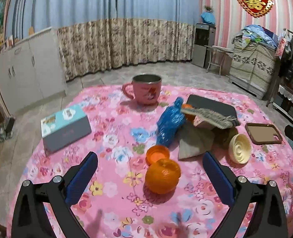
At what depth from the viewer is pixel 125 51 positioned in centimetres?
207.2

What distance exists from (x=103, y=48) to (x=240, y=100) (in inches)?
82.88

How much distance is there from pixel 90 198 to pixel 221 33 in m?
3.139

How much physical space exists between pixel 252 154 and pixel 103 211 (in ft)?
1.007

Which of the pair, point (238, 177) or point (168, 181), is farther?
point (168, 181)

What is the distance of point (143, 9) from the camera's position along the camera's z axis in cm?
168.8

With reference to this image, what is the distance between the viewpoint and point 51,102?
4.259 ft

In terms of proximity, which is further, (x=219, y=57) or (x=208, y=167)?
(x=219, y=57)

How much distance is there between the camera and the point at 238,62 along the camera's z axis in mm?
1567

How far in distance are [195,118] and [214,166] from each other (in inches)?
9.25

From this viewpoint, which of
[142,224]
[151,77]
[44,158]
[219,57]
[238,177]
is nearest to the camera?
[238,177]

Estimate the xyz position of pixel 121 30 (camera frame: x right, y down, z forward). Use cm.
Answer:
(-44.0, -150.4, 177.6)

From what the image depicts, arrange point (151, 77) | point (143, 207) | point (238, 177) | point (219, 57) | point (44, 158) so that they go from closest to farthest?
1. point (238, 177)
2. point (143, 207)
3. point (44, 158)
4. point (151, 77)
5. point (219, 57)

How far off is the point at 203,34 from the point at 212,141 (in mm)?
2863

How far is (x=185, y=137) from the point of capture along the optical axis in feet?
0.773

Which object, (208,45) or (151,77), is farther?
(208,45)

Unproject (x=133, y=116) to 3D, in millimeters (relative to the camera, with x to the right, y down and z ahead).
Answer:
(-31, -5, 310)

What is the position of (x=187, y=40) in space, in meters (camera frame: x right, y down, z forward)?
(0.932, -1.781, 2.403)

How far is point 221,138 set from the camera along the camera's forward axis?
0.745ft

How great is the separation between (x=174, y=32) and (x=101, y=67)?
1658mm

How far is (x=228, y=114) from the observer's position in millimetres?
297

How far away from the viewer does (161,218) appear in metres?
0.132

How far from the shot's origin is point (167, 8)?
181.2cm
